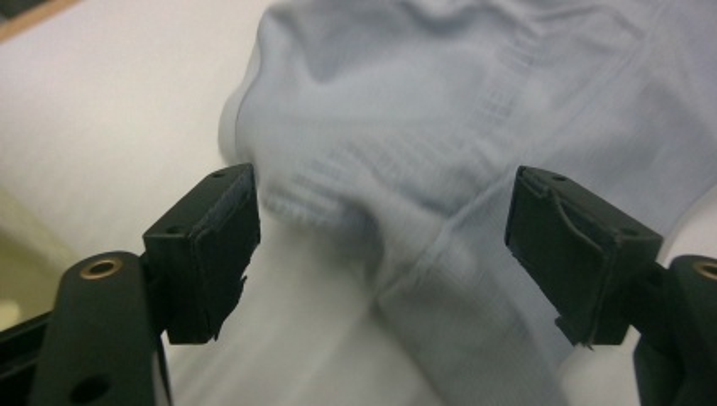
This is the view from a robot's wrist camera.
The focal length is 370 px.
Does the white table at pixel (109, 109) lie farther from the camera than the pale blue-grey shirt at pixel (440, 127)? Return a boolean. True
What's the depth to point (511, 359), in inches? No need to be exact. 5 inches
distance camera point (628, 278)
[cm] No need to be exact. 7 centimeters
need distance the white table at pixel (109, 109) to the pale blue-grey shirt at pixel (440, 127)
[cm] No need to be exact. 20 centimeters
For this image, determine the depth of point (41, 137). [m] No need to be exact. 0.21 meters
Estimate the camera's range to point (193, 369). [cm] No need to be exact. 13 centimeters
